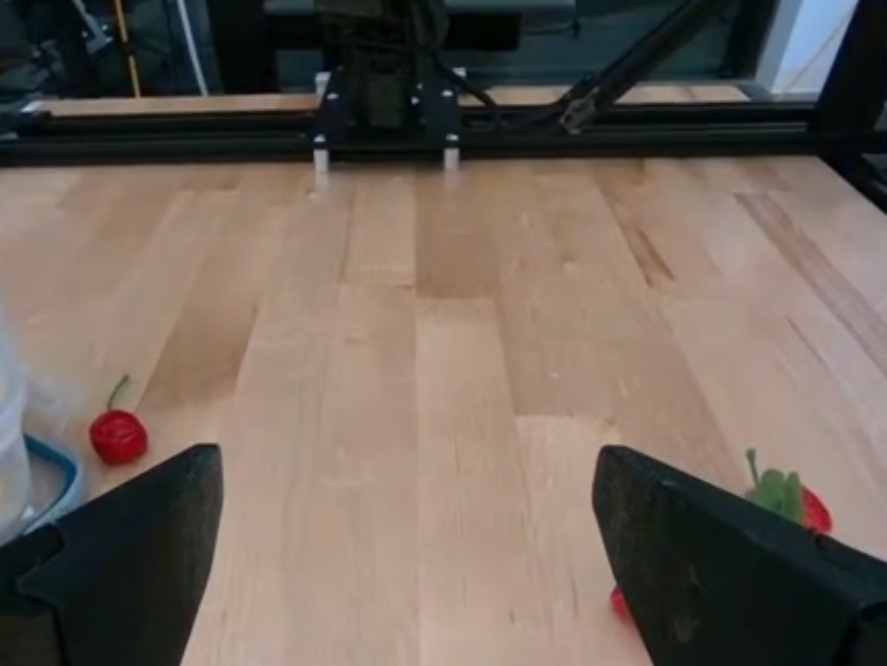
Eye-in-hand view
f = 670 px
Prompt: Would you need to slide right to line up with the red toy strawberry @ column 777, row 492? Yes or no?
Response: yes

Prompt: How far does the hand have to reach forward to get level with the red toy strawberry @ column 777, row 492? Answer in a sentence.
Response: The remaining forward travel before the fingers are even with the red toy strawberry @ column 777, row 492 is 0.125m.

